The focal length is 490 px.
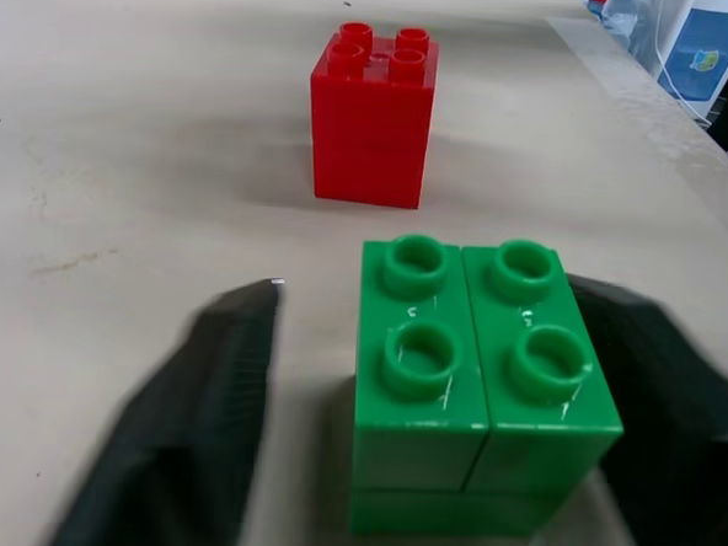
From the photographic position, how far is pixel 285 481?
83mm

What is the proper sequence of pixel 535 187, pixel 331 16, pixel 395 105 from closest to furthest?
pixel 395 105, pixel 535 187, pixel 331 16

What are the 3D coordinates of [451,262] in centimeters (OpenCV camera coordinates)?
(1.5, -0.2, 8.1)

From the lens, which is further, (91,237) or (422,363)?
(91,237)

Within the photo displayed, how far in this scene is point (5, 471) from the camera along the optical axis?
81 millimetres

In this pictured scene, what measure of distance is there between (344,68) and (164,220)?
0.202 ft

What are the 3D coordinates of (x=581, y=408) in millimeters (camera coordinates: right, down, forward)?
(28, 18, 62)

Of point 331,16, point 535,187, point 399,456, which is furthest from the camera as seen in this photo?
point 331,16

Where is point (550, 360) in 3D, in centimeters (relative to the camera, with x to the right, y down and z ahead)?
(2.6, 1.2, 6.7)

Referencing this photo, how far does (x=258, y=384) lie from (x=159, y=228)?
6.5 centimetres

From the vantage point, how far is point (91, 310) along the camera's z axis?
0.107 meters

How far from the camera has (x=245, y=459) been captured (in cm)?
7.5

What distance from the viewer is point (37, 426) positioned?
0.087 m

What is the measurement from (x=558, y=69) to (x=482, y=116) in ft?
0.223

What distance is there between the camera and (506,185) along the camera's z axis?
0.149m

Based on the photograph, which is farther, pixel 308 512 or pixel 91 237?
pixel 91 237

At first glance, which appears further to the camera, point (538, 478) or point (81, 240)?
point (81, 240)

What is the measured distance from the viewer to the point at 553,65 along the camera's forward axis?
0.221 m

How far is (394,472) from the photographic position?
6.6 centimetres

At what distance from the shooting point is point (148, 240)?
0.406ft

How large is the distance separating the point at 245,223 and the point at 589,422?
98 millimetres

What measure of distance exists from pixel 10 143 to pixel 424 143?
12.8cm

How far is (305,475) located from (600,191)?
12.4cm
